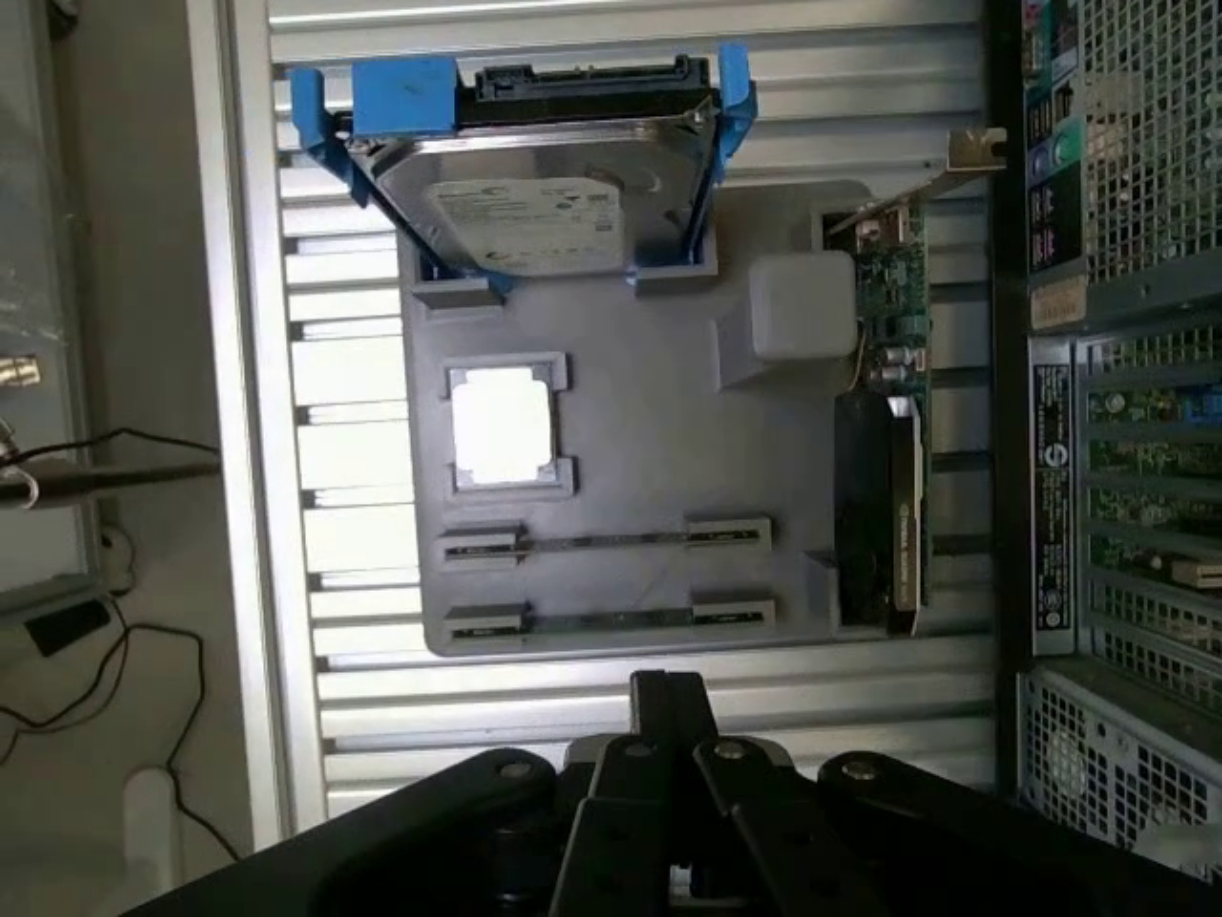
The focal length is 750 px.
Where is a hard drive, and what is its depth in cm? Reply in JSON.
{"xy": [537, 201], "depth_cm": 23.9}
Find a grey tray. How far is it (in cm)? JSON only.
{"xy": [631, 440], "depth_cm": 34.4}
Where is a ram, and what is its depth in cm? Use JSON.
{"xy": [608, 616], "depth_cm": 34.8}
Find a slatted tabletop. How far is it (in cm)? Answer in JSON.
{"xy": [442, 709], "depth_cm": 35.9}
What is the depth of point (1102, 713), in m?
0.29
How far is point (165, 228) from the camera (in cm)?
119.3
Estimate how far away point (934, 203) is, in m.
0.35
